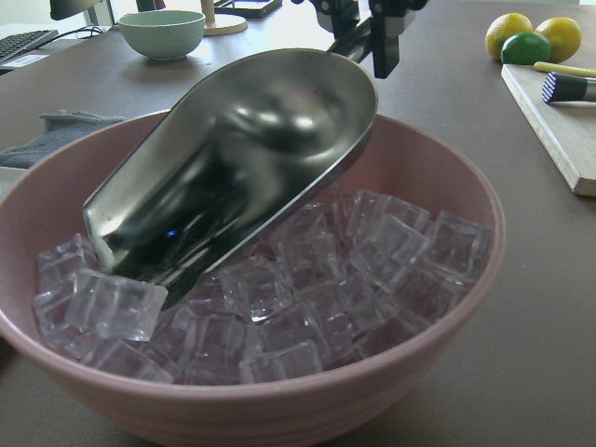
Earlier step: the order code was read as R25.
[request] the pink bowl at (306, 410) or pixel (56, 185) nearer to camera
Use a full sentence.
[reply] Of the pink bowl at (306, 410) and pixel (56, 185), the one in front from the camera's view is the pink bowl at (306, 410).
[request] distance the ice at (391, 250) and the pink bowl at (306, 410)
Roughly is fine. Use a full sentence.
[reply] Measured in 3D, the distance from the ice at (391, 250) to the pink bowl at (306, 410) is 8 centimetres.
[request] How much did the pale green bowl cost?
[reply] I can't tell the pale green bowl's price from the photo.
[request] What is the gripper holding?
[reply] The gripper is holding a metal scoop.
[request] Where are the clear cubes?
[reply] The clear cubes are in the pink bowl.
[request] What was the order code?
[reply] The order code was R25.
[request] Give the depth of pixel (300, 91) relative to the camera. Roughly is fine. Use a full sentence.
[reply] The estimated depth of pixel (300, 91) from the camera is 22 centimetres.
